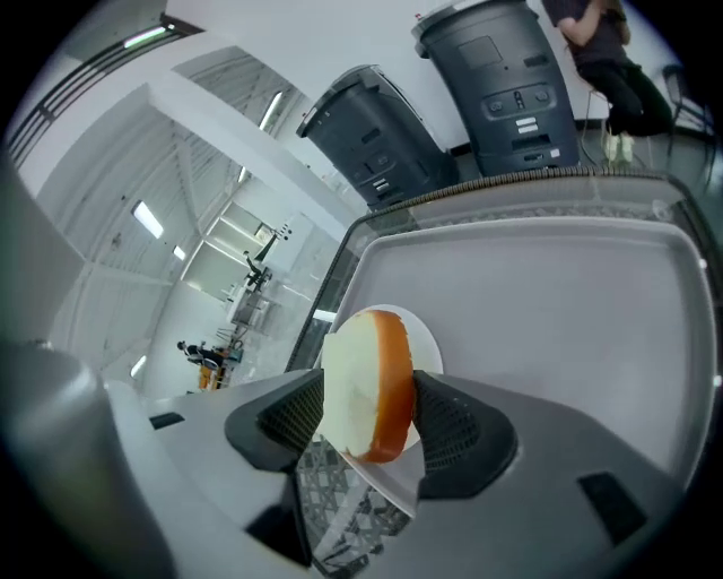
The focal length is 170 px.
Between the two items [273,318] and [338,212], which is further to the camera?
[273,318]

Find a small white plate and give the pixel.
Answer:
[426,342]

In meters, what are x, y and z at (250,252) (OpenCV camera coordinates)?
(-3.813, -1.267, 5.181)

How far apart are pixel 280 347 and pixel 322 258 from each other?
1.771 metres

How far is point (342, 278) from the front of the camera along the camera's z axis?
35.1cm

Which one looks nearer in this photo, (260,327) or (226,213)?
(260,327)

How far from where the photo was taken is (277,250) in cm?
369.1

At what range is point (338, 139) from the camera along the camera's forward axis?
81.1cm

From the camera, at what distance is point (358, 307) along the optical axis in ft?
0.787

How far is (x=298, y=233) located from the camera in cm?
399.4

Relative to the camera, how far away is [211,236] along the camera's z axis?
4.337 metres

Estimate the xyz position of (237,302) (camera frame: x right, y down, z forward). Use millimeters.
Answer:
(-2224, 224, 2677)

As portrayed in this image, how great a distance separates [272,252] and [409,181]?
3577mm

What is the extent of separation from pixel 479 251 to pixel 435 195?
0.158 m

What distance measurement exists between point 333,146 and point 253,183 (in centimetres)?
590.1

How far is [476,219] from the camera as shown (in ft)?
0.645

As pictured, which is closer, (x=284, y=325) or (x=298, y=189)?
(x=298, y=189)

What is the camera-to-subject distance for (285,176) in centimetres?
103.5
